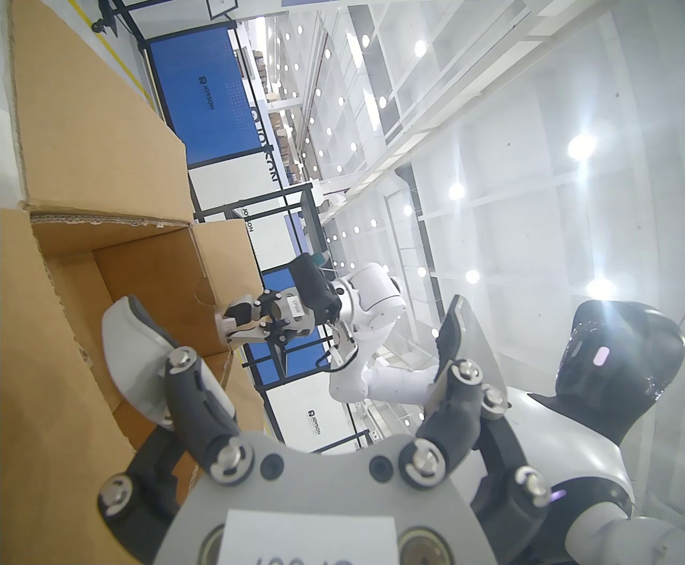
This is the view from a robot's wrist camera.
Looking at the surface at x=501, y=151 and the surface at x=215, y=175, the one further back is the surface at x=501, y=151.
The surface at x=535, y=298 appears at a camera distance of 14 feet.
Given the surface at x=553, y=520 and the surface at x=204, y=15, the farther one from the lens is the surface at x=204, y=15.
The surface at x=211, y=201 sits 9 feet from the camera.
